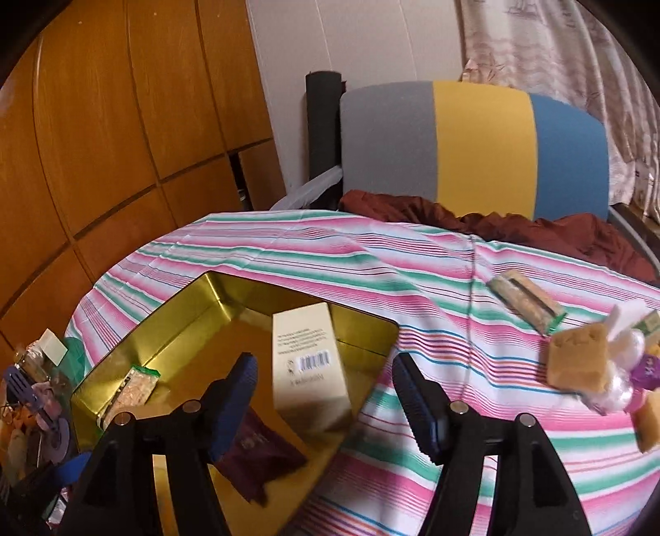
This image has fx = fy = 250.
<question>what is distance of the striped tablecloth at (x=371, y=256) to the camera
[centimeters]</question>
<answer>33.8 cm from the camera.</answer>
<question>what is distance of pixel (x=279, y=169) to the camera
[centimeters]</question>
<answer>134.2 cm from the camera.</answer>
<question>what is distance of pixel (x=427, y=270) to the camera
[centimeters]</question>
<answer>31.0 cm from the camera.</answer>
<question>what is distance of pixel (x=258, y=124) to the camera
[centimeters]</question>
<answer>110.3 cm from the camera.</answer>
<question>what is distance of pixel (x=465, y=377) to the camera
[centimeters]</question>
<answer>18.0 cm from the camera.</answer>
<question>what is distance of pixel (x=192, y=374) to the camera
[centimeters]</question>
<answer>24.8 cm from the camera.</answer>
